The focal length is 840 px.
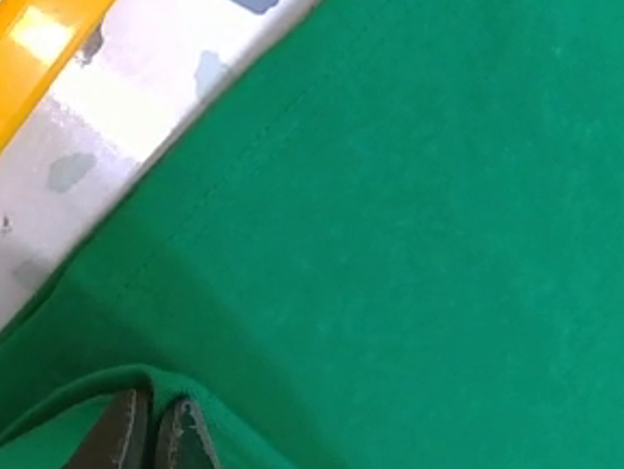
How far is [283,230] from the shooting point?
20.1 centimetres

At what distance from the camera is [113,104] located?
0.577 ft

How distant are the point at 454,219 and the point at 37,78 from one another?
5.34 inches

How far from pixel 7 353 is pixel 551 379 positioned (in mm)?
158

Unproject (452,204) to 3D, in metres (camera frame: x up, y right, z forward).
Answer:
(0.007, 0.035, 0.222)

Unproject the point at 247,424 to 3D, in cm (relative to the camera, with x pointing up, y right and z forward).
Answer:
(-4.8, -1.7, 21.1)

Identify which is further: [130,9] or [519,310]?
[519,310]

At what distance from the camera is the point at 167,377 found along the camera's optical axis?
0.643 ft

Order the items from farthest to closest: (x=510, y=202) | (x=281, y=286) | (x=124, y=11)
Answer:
1. (x=510, y=202)
2. (x=281, y=286)
3. (x=124, y=11)

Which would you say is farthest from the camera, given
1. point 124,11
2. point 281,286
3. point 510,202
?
point 510,202

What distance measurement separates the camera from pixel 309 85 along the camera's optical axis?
0.638ft

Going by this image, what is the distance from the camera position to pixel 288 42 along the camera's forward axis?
189mm

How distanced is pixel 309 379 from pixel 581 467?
4.27 inches

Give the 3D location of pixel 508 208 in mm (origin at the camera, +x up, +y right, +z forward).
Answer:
(7, 51, 230)

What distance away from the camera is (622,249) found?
25.4 cm

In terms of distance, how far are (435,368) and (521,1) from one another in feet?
0.317

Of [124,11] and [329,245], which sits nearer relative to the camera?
[124,11]

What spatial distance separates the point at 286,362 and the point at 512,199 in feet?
0.243

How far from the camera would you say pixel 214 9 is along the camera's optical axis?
181 millimetres

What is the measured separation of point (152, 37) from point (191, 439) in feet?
0.309

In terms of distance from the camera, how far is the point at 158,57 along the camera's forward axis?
0.178 meters

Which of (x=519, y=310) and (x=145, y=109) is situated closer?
(x=145, y=109)

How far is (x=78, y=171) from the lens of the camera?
0.176m
